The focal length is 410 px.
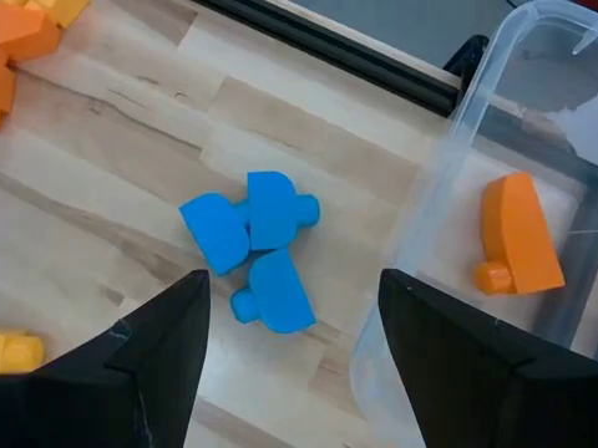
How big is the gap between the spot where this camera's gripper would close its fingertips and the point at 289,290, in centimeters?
21.1

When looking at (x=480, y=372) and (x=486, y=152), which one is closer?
(x=480, y=372)

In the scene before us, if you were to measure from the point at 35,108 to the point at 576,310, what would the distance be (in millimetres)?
503

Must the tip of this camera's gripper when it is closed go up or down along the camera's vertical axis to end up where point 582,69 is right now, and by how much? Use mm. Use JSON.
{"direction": "up", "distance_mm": 114}

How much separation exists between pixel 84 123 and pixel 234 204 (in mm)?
164

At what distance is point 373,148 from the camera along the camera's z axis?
374mm

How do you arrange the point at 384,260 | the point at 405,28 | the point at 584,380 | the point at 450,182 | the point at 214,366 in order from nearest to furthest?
the point at 584,380
the point at 450,182
the point at 214,366
the point at 384,260
the point at 405,28

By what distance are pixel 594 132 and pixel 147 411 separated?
35.2 cm

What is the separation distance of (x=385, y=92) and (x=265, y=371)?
0.271 metres

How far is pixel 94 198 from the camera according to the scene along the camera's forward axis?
1.135 ft

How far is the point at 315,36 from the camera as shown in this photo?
0.376 meters

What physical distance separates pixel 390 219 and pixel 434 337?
11.39 inches

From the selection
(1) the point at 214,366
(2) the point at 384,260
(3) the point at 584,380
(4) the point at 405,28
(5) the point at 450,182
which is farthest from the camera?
(4) the point at 405,28

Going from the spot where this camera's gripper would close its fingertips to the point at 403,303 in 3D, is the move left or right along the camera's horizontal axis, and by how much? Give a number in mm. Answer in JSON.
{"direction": "right", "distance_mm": 22}

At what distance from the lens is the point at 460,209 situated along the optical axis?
1.222ft

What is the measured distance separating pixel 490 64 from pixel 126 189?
0.290 metres

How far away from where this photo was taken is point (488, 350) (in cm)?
6.7

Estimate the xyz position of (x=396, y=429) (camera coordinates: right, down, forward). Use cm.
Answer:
(4.7, 9.9, 19.9)

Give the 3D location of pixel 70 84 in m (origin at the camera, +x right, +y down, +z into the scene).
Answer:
(-0.213, -0.131, 0.359)

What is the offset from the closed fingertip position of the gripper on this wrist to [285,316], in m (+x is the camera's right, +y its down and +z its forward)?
(-0.012, 0.054, 0.204)

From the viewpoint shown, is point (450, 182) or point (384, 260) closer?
point (450, 182)

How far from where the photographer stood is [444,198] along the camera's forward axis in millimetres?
222

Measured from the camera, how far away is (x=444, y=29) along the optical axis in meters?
1.341

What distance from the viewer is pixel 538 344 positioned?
70mm

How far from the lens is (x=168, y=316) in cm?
7.5

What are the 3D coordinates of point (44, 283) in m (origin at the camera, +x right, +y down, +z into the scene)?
(-0.220, 0.051, 0.332)

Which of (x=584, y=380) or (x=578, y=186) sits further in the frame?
(x=578, y=186)
